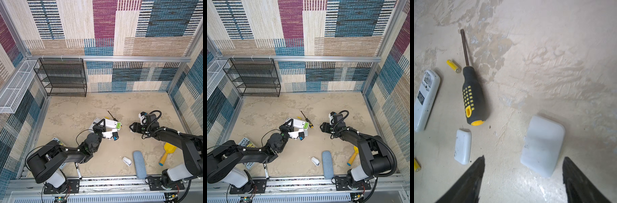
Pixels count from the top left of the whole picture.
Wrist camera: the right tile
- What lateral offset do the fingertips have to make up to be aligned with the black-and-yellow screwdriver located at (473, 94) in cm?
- Left: 6.9 centimeters.
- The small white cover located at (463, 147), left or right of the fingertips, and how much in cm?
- Left: 9.7 centimeters.
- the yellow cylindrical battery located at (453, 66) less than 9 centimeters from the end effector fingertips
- No.
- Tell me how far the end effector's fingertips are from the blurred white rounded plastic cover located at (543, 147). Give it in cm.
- 3.3 centimeters.
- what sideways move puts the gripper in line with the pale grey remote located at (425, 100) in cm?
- Left: 21.1 centimeters.
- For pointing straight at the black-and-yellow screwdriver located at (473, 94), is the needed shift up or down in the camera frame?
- Up.
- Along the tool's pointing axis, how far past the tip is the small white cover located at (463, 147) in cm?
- 7.5 centimeters.
